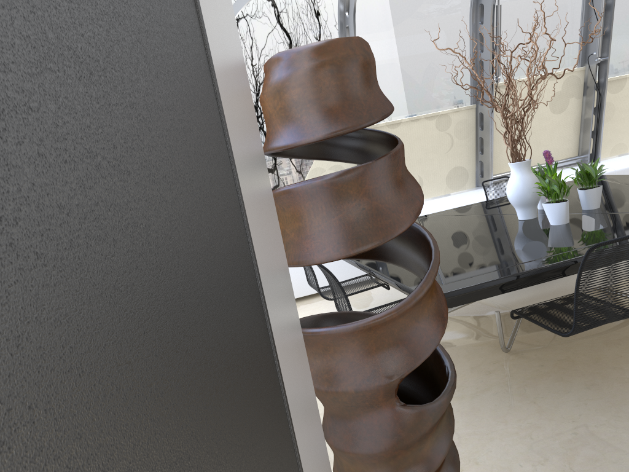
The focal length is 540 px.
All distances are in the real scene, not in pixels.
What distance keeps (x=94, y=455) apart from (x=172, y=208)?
17 cm

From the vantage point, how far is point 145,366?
249mm

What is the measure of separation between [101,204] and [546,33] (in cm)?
373

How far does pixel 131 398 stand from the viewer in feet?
0.75

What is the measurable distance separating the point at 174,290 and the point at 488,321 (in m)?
4.28

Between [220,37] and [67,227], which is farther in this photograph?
[220,37]

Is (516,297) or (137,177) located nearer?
(137,177)

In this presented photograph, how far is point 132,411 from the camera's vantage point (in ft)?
0.75

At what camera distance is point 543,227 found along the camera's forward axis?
368cm

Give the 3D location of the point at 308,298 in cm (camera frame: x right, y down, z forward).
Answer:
(-7, 69, 606)

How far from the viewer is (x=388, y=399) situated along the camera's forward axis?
4.83ft

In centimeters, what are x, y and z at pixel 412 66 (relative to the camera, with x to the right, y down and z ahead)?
(110, -189, 609)

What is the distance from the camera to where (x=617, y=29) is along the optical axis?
260 inches

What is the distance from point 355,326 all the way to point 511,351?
2612mm

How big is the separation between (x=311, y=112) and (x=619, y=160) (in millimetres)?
6732

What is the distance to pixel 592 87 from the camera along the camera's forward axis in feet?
21.6

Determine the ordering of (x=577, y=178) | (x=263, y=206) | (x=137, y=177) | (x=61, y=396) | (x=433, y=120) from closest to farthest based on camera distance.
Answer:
1. (x=61, y=396)
2. (x=137, y=177)
3. (x=263, y=206)
4. (x=577, y=178)
5. (x=433, y=120)

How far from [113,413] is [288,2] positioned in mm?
5676

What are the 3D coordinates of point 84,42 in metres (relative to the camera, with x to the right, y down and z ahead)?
(-0.11, -0.09, 0.25)

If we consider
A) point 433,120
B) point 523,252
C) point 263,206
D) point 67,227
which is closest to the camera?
point 67,227

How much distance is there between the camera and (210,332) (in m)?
0.36

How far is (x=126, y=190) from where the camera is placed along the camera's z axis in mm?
266

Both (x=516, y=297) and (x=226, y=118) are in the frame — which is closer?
(x=226, y=118)
